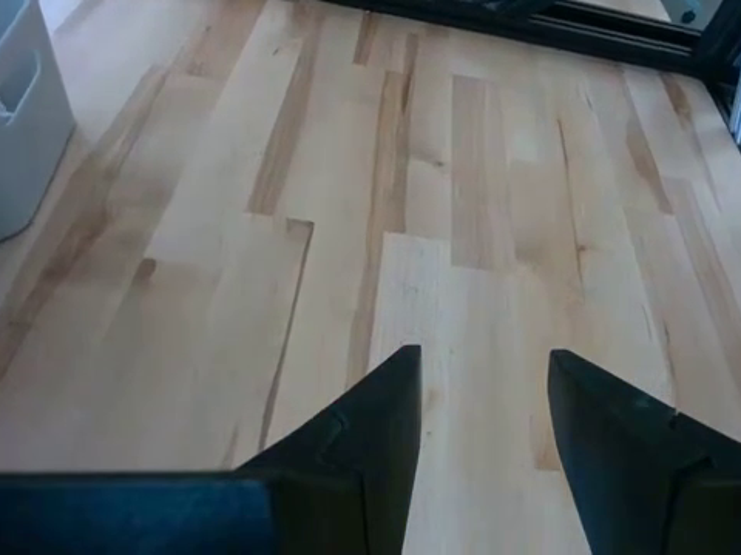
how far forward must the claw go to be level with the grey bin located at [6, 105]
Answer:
16.3 centimeters.
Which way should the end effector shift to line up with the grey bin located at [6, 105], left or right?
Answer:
Left.
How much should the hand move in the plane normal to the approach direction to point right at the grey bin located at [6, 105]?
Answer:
Left 22.6 centimeters and up 5.4 centimeters.
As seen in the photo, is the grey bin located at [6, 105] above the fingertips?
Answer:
Yes.
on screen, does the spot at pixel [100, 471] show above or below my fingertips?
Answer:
Below.
